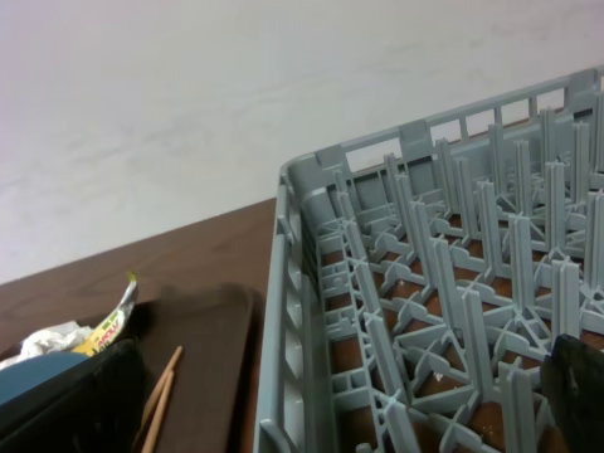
<question>Kindly provide the distance between the point at (19,130) and the point at (517,295). Answer in inches.</question>
<answer>24.6 inches</answer>
<question>Between the point at (339,194) and the point at (456,420), how far is it, in inches?</question>
<answer>10.6 inches</answer>
<question>I'd like to know the distance between the point at (233,233) and the point at (50,422). Answer in inches.</question>
<answer>19.7 inches</answer>
<question>How far is the point at (517,295) from me, looking through this camera, in inches?</question>
<answer>10.9 inches</answer>
<question>Tell me how far into the scene the point at (50,422) sits, measured from the camera. Answer in inches.</question>
<answer>2.8 inches</answer>
